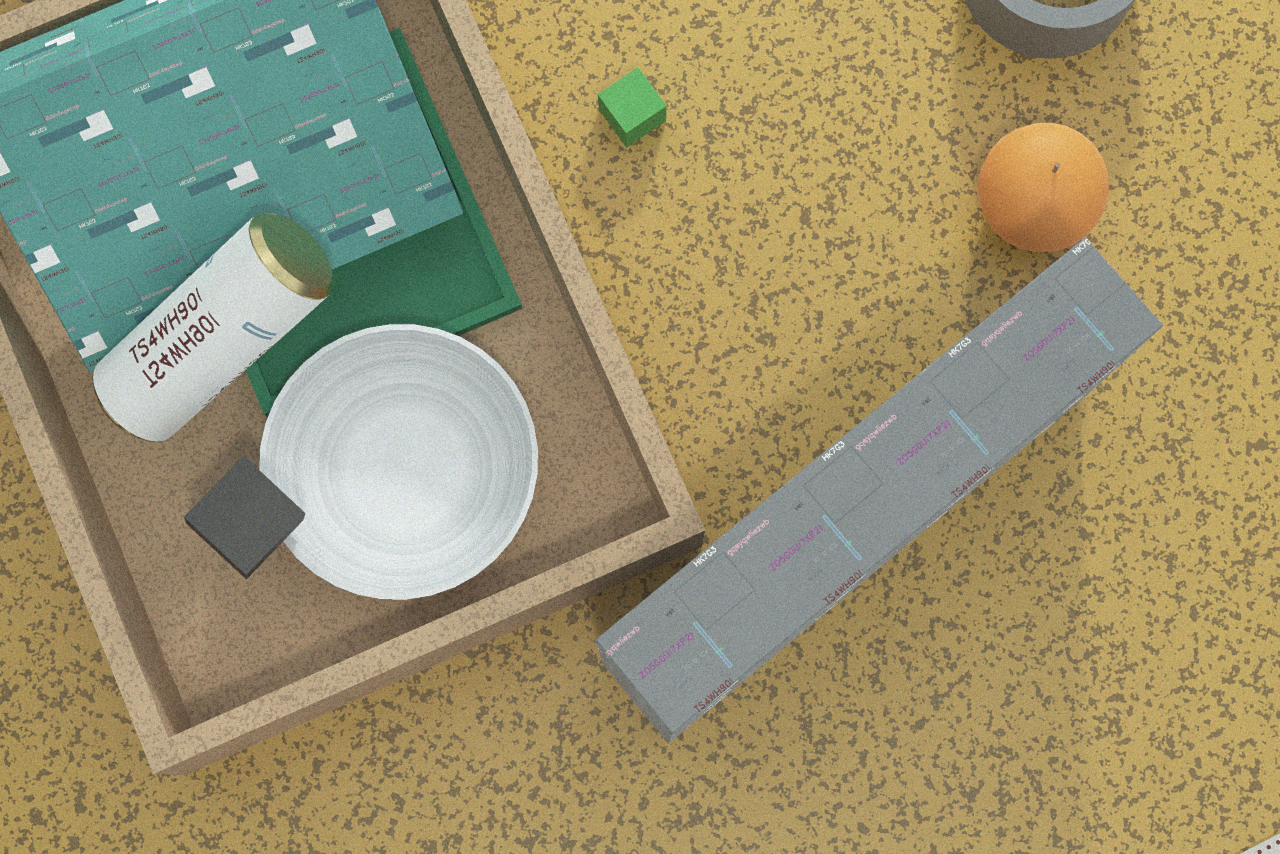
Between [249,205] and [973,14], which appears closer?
[249,205]

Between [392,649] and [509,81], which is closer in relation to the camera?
[392,649]

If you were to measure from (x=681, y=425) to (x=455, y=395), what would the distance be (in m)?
0.124

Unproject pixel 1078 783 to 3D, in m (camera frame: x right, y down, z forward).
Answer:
(0.232, 0.189, 1.123)

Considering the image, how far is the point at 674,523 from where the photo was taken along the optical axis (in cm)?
107.2

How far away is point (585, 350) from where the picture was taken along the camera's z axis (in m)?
1.161

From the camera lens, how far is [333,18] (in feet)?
3.463

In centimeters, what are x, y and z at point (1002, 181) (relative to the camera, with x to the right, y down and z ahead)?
(19.2, -13.0, 112.3)

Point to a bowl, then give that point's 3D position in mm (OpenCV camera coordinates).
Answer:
(401,460), at (-129, 18, 1147)

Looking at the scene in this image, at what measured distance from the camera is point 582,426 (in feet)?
3.785

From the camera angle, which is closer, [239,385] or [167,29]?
[167,29]

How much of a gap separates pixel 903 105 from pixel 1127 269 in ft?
0.505

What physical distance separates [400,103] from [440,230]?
101 millimetres

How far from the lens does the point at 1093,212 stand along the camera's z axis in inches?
44.28

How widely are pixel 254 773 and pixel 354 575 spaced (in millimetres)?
119

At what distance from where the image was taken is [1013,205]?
1.121 m

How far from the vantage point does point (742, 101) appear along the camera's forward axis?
118.8 cm

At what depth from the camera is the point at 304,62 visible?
3.486ft

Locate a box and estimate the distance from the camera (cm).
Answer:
(875, 490), 96.0 cm
